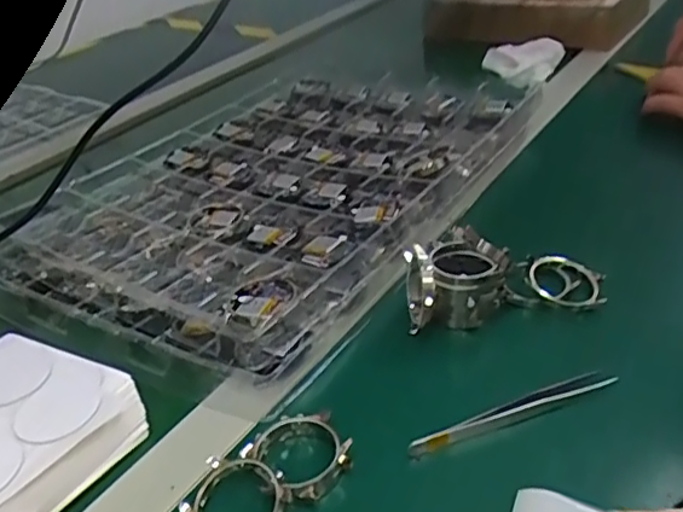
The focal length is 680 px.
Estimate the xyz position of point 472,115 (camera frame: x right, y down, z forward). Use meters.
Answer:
(0.125, -0.135, 0.646)

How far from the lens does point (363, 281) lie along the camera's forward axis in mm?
477

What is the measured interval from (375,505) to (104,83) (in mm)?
1092

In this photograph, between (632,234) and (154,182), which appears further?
(632,234)

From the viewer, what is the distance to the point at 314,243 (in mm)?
498

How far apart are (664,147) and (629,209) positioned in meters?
0.105

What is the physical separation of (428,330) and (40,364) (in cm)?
23.5

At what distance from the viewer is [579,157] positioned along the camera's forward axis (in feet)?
2.201

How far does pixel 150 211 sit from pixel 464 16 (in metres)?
0.480

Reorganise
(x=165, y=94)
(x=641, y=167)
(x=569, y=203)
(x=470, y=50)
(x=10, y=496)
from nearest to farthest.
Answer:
(x=10, y=496), (x=641, y=167), (x=569, y=203), (x=470, y=50), (x=165, y=94)

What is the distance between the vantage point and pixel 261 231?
0.526m

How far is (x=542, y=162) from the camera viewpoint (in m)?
0.699

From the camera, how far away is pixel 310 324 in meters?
0.444

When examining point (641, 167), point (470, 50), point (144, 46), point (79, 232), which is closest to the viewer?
point (79, 232)

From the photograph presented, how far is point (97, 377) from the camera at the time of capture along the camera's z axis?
387 mm

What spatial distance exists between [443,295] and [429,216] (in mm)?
136

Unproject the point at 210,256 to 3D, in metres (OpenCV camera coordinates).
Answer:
(-0.099, 0.000, 0.520)

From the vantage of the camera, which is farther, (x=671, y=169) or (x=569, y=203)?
(x=569, y=203)

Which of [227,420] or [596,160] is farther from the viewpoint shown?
[596,160]

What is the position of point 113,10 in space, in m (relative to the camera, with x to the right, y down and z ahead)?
(-0.387, -0.418, 1.170)

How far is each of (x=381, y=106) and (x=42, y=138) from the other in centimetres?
36.9

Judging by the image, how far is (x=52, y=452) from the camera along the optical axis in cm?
34.5

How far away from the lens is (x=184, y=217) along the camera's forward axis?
563 mm
